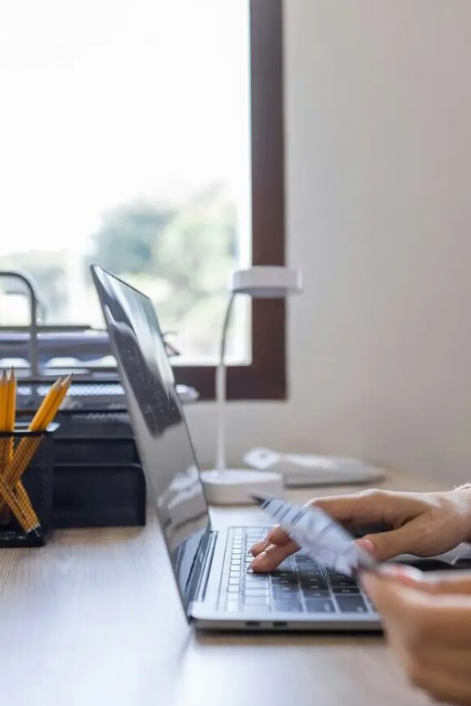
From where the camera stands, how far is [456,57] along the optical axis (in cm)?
175

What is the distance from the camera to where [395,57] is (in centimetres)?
174

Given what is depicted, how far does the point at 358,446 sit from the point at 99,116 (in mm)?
856

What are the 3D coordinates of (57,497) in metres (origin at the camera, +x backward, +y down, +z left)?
(-1.05, 0.17, 0.21)

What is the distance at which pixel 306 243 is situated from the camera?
1734 millimetres

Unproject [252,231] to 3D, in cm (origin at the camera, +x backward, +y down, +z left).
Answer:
(-173, -24, -3)

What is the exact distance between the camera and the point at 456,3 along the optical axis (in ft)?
5.75

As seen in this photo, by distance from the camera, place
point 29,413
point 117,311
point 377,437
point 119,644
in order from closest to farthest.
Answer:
point 119,644
point 117,311
point 29,413
point 377,437

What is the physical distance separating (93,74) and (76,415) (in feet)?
3.13

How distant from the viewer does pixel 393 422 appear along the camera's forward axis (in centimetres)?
173

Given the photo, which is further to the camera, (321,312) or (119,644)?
(321,312)

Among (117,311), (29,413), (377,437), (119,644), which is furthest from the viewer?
(377,437)

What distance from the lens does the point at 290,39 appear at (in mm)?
1750

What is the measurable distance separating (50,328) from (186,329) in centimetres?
42

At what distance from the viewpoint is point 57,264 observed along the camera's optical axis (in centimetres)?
181

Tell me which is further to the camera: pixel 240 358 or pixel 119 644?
pixel 240 358

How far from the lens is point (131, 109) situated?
6.04 feet

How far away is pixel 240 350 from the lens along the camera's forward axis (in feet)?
5.92

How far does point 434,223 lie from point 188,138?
533mm

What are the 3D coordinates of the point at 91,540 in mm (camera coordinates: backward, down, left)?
(-975, 204, 157)

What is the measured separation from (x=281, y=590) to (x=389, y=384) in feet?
3.60

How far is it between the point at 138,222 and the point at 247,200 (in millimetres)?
230
